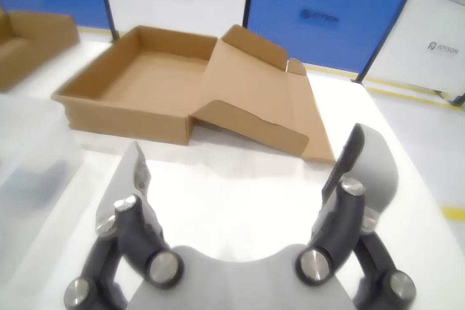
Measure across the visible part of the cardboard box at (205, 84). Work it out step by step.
True size ≈ 49.0 cm
Opposite edges: (84, 70), (313, 97)
Apparent size = sqrt((313 - 84)^2 + (97 - 70)^2) = 231 px
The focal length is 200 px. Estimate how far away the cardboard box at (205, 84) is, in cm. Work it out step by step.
Depth = focal length * true size / apparent size = 200 * 49.0 / 231 = 42.4 cm
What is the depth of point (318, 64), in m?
2.419
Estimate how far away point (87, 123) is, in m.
0.317
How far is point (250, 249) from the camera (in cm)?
24.6
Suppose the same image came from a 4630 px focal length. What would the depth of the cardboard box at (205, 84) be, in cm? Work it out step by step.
Depth = focal length * true size / apparent size = 4630 * 49.0 / 231 = 982.1 cm
